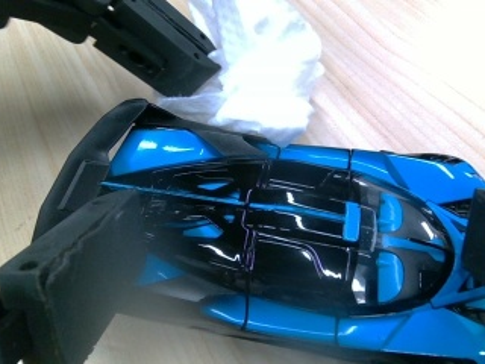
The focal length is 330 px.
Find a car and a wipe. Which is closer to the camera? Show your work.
Car: pixel (302, 238), depth ≈ 8.8 cm
Wipe: pixel (252, 102), depth ≈ 12.1 cm
Depths: 8.8 < 12.1
Closer: car
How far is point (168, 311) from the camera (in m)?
0.09
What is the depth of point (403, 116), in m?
0.15
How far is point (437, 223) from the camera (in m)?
0.10
